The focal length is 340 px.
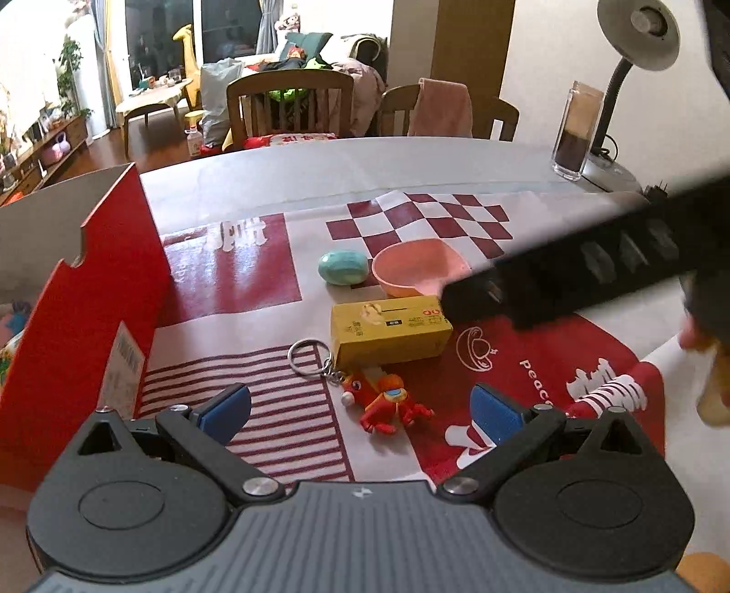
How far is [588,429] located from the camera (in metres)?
0.07

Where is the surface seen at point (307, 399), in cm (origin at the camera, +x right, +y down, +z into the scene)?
(-3.2, 5.7, 19.8)

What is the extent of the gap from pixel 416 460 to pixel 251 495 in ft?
0.44

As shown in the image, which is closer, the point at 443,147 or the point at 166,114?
the point at 443,147

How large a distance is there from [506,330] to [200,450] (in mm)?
220

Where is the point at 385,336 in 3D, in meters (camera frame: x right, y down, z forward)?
(0.014, 0.019, 0.198)

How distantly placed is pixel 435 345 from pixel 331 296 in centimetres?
9.0

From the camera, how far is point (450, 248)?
26.7 centimetres

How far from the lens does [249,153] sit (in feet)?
1.49

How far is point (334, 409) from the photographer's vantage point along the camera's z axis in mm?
195

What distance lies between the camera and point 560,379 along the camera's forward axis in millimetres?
208

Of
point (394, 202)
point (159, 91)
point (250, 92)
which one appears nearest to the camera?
point (394, 202)

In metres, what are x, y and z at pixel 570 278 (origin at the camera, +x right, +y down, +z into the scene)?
(0.046, -0.006, 0.066)

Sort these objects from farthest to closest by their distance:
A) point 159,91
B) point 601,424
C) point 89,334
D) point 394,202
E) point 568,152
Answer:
point 159,91 → point 568,152 → point 394,202 → point 89,334 → point 601,424

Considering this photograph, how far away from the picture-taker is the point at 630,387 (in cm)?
18.9

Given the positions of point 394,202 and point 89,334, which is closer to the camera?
point 89,334

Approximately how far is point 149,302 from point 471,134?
1.01m

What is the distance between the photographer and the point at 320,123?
154.4 cm

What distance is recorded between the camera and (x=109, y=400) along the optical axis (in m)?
0.14

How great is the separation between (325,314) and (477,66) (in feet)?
7.80

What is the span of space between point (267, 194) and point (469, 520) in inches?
14.96

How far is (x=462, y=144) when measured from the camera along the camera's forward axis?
53.1 centimetres

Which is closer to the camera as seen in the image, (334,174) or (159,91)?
(334,174)
